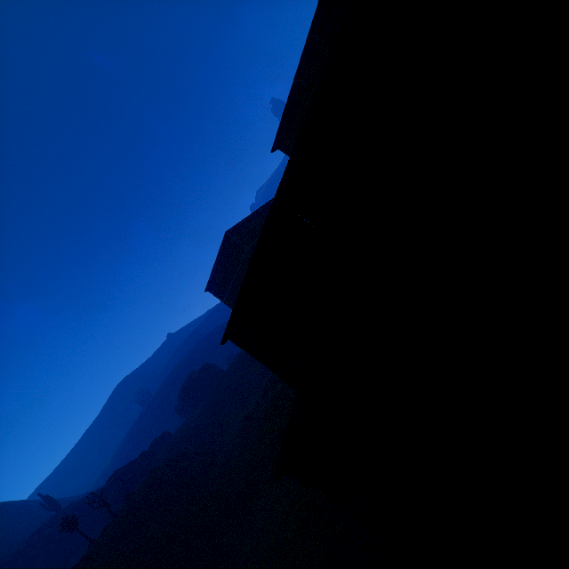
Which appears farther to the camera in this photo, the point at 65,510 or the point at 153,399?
the point at 153,399

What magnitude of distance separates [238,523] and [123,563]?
287 inches

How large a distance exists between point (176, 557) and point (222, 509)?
3.39m

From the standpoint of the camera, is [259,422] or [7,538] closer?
[259,422]

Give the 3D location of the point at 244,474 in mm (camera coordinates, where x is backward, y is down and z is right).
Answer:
(-19328, 12895, -2688)

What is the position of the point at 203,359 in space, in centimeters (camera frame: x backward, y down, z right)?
(-7375, 1947, -2109)

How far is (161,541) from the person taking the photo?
18719 millimetres

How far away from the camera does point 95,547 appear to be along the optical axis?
2114 cm

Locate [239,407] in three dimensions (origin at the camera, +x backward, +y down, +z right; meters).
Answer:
(-38.53, 16.68, -6.08)

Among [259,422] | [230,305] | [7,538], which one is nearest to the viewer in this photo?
[259,422]

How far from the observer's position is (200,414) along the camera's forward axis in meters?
41.8

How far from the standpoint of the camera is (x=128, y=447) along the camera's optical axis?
233 ft

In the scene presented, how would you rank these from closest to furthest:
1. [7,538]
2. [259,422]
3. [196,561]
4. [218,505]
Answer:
[196,561], [218,505], [259,422], [7,538]

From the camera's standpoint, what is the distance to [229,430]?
118ft

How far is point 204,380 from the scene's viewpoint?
52031 millimetres

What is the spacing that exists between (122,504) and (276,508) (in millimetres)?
30850

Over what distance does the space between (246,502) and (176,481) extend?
1016 centimetres

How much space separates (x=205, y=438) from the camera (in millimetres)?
36688

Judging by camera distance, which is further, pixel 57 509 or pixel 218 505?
pixel 57 509

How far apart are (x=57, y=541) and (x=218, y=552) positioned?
3504 cm

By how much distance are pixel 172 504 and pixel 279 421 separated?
39.4 ft

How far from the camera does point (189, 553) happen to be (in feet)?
57.5

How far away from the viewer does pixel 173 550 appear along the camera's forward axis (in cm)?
1794
